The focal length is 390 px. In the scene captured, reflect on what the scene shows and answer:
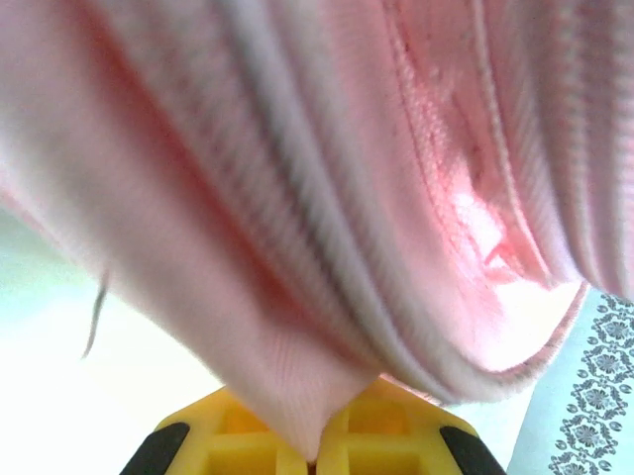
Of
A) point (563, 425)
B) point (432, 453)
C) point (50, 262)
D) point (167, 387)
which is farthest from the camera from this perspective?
point (563, 425)

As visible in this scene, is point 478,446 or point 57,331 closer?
point 478,446

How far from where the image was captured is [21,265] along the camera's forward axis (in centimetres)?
11.2

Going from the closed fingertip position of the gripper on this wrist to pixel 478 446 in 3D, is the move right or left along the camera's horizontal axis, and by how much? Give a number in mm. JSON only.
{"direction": "right", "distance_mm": 25}

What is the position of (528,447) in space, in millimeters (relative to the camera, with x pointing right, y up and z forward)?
(353, -336, 624)

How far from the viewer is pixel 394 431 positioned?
0.071 metres

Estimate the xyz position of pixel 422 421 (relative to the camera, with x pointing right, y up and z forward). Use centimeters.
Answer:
(1.9, -3.0, 6.5)

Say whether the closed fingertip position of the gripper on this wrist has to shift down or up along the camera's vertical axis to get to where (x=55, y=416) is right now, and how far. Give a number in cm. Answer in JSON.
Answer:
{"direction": "down", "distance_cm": 2.3}

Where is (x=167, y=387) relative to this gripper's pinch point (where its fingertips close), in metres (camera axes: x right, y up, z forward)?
(-0.057, -0.024, 0.059)

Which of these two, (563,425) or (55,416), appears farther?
(563,425)

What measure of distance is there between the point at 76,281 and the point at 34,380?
33 mm

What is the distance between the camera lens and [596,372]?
627 mm

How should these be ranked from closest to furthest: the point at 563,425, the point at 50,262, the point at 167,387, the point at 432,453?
1. the point at 432,453
2. the point at 50,262
3. the point at 167,387
4. the point at 563,425

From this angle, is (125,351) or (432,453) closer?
(432,453)

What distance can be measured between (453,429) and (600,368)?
0.744 metres

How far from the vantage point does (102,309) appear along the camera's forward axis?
0.130m

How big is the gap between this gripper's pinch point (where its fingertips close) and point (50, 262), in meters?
0.088

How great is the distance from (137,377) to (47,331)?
0.037 meters

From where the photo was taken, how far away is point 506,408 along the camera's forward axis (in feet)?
1.671

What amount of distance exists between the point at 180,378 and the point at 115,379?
1.03 inches

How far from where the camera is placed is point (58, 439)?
0.419ft

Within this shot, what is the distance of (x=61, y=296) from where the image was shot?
0.121 m

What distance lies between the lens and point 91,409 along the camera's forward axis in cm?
13.3

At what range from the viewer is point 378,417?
0.072 meters

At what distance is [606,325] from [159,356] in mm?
761

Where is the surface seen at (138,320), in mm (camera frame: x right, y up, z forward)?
(-62, -29, 140)

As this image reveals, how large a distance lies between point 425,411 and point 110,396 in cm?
11.7
